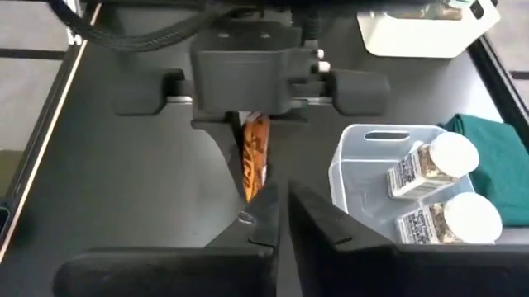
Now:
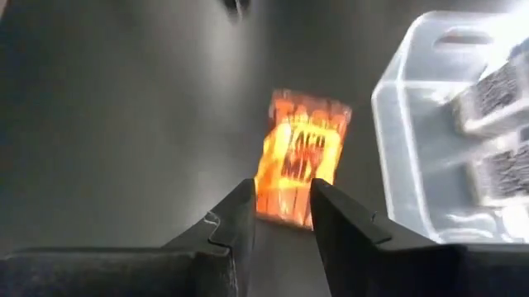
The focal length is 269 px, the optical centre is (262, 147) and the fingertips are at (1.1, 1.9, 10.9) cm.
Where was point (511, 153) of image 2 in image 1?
[415, 214]
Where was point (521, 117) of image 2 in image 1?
[421, 189]
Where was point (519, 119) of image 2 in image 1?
[421, 190]
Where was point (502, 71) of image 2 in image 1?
[408, 159]
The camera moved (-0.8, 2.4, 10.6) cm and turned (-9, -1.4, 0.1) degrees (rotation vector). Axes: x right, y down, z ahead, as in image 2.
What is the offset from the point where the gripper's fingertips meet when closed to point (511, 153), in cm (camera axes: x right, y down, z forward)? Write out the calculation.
Same point in image 1: (415, 214)
Lens distortion: small
Without the rotation = (415, 214) rotated by (9, 1.4, -0.1) degrees = (420, 171)
Disparity in x = 420 − 511 = -91 px
Pixels from centre = 420 − 262 = 158 px
Depth = (focal length × move right − pixels from centre × move ahead) / disparity = (269 × (-0.8) − 158 × 10.6) / (-91) = (-215.2 − 1674.8) / (-91) = -1890 / (-91) = 20.8 cm
Right of the camera ≈ 19.5 cm
Down from the camera ≈ 0.4 cm
Offset = (right, down, depth) − fingertips = (19.5, 0.4, 20.8) − (1.1, 1.9, 10.9) = (18.4, -1.5, 9.9) cm
Is that point where the fingertips would close? no
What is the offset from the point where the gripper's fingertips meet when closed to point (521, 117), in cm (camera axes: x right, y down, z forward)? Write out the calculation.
Same point in image 1: (421, 189)
Lens distortion: small
Without the rotation = (421, 189) rotated by (9, 1.4, -0.1) degrees = (428, 146)
Disparity in x = 428 − 521 = -93 px
Pixels from centre = 428 − 262 = 166 px
Depth = (focal length × move right − pixels from centre × move ahead) / disparity = (269 × (-0.8) − 166 × 10.6) / (-93) = (-215.2 − 1759.6) / (-93) = -1974.8 / (-93) = 21.2 cm
Right of the camera ≈ 20.7 cm
Down from the camera ≈ -2.4 cm
Offset = (right, down, depth) − fingertips = (20.7, -2.4, 21.2) − (1.1, 1.9, 10.9) = (19.6, -4.3, 10.3) cm
Is that point where the fingertips would close? no
